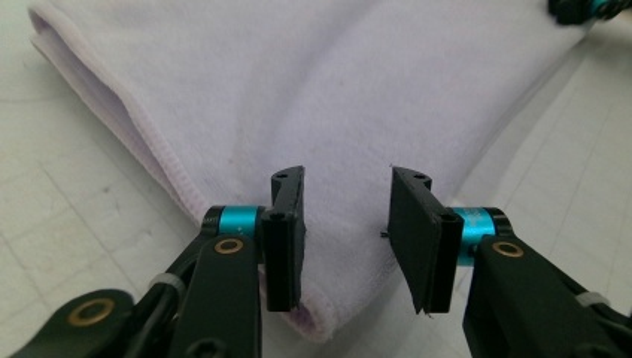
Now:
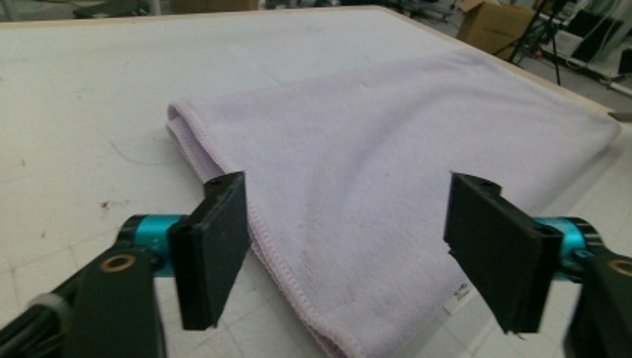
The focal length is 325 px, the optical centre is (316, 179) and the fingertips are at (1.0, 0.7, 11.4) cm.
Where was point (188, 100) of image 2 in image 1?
[55, 1]
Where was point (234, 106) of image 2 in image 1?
[131, 7]
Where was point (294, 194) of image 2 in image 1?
[221, 119]
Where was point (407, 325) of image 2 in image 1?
[373, 274]
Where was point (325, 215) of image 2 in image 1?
[262, 145]
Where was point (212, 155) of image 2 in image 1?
[98, 74]
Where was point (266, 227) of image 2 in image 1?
[183, 166]
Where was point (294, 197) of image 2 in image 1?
[221, 123]
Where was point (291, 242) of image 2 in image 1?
[219, 183]
